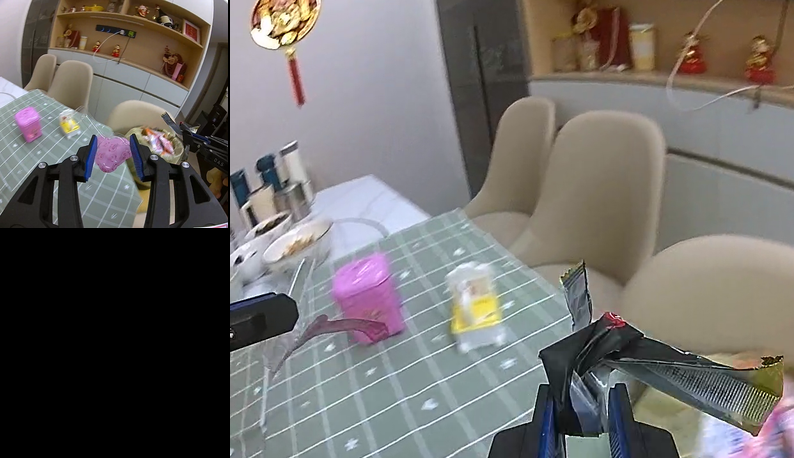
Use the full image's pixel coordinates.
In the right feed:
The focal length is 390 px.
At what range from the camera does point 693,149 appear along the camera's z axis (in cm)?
95.0

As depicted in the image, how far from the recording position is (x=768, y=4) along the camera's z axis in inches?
32.18

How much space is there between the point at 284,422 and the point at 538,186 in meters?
1.12

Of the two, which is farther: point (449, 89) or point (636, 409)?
point (449, 89)

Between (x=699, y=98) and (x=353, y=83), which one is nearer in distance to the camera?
(x=699, y=98)

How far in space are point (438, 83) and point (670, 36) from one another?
1383mm

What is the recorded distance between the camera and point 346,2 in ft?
5.71

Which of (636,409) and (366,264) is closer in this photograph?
(636,409)

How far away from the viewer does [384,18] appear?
1.88 meters

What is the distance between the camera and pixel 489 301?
472mm

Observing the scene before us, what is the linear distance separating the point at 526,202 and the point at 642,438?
1.39m

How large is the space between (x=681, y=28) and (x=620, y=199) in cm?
69.2

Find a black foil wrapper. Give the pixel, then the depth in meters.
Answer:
(597, 355), 0.110 meters

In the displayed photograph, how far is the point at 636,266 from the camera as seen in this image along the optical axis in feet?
2.99

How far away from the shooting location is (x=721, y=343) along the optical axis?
1.127ft

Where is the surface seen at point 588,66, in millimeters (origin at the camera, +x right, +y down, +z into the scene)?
(257, -612, 1367)

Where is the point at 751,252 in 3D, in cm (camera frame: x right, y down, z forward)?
(23.2, 1.7, 33.6)

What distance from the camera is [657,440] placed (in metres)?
0.08
